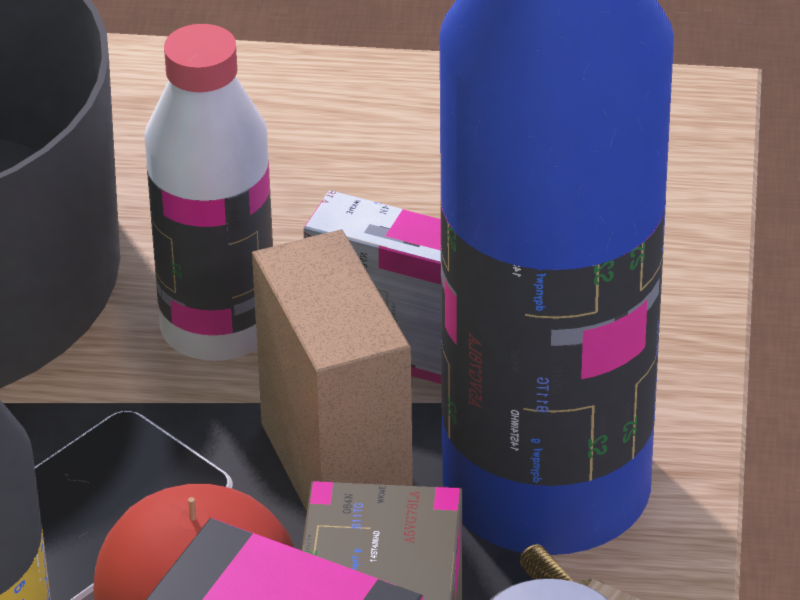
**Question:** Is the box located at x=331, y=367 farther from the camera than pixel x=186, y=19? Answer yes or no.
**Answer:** No.

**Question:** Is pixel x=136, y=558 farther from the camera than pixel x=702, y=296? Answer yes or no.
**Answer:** No.

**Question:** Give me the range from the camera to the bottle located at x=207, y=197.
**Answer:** 4.6 feet.

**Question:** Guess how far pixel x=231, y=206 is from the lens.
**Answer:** 4.6 feet.

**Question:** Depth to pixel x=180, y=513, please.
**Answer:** 4.2 feet.

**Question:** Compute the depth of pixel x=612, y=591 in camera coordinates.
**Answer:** 4.3 feet.

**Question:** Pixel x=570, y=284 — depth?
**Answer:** 4.2 feet.

